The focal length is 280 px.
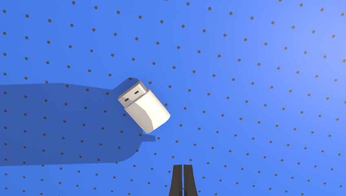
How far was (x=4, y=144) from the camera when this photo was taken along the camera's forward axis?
0.675 ft

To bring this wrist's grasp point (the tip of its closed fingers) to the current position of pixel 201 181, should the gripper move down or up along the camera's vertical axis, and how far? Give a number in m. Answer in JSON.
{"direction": "down", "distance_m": 0.021}

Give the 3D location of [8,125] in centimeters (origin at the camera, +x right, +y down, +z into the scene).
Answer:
(-11.8, 2.0, 20.0)

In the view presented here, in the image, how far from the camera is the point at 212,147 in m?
0.209

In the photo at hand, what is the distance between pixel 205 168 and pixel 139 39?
4.29 inches

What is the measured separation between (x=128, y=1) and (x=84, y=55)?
45mm

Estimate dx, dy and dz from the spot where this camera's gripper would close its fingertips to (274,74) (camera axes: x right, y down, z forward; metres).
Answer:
(0.062, -0.060, 0.010)

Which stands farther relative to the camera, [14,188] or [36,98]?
[14,188]

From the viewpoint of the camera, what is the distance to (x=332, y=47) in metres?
0.182

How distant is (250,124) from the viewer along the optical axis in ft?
0.662

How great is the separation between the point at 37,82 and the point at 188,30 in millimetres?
107

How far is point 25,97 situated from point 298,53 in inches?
7.33

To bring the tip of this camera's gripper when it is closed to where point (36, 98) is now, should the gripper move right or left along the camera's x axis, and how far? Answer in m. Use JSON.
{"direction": "left", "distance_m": 0.100}

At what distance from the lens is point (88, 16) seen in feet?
0.568

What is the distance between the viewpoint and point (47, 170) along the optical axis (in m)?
0.215

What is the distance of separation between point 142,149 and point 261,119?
0.294 feet

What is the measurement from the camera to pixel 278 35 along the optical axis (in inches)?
7.03

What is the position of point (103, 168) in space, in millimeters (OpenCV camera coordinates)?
(-54, 54, 215)

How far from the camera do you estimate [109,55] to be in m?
0.182

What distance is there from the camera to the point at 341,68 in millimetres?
187

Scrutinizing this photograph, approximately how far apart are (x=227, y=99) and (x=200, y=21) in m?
0.057

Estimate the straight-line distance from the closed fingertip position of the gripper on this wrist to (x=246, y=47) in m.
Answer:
0.087

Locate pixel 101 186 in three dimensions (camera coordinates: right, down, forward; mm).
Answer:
(-57, 70, 221)

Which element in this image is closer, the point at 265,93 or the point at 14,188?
the point at 265,93
